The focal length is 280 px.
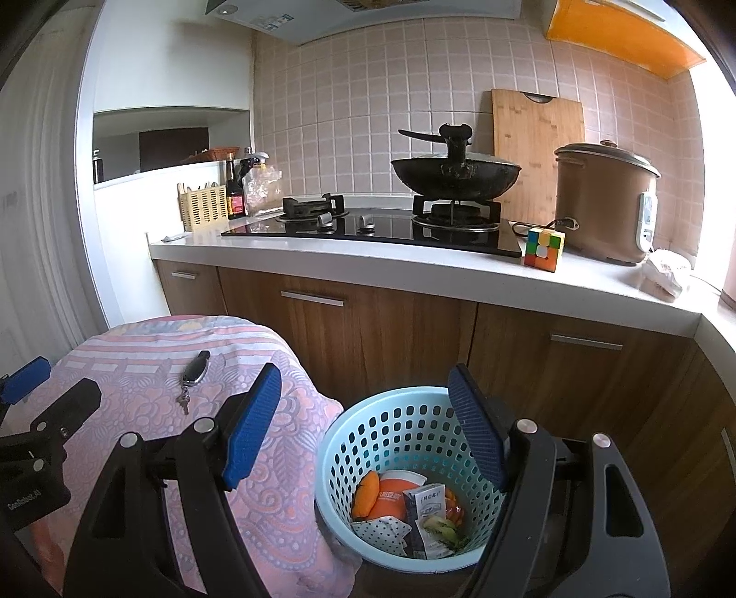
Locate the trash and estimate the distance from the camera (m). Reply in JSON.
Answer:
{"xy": [410, 511], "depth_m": 0.329}

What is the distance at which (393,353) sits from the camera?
0.518 meters

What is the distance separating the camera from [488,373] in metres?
0.454

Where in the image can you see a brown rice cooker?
(603, 203)

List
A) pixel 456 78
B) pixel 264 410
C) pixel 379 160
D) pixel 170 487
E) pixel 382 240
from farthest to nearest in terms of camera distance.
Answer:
1. pixel 379 160
2. pixel 456 78
3. pixel 382 240
4. pixel 170 487
5. pixel 264 410

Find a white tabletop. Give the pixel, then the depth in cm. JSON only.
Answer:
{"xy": [414, 262], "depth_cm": 41.4}

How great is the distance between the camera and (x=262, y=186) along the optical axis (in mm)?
1041

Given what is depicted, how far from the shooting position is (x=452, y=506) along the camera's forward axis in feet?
1.150

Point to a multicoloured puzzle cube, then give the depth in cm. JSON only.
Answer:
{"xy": [544, 250], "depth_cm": 36.0}

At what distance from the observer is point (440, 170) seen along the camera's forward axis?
19.43 inches

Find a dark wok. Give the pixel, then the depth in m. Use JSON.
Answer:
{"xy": [456, 177], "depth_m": 0.488}

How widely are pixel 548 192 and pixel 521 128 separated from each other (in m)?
0.219

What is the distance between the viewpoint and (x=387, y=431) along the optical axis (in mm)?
409

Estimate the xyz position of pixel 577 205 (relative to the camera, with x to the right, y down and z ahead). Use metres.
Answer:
(0.442, -0.196, 0.453)

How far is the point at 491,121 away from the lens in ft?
2.362

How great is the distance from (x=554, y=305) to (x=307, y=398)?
1.192 ft

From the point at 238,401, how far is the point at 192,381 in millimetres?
322

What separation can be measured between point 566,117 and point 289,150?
41.65 inches

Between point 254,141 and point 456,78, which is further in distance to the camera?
point 254,141

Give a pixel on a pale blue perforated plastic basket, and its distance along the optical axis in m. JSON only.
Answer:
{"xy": [396, 428], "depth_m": 0.413}

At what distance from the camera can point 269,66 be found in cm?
89.8

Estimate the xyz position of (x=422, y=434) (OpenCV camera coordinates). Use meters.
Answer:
(0.091, 0.220, 0.422)

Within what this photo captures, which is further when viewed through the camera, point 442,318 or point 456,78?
point 456,78
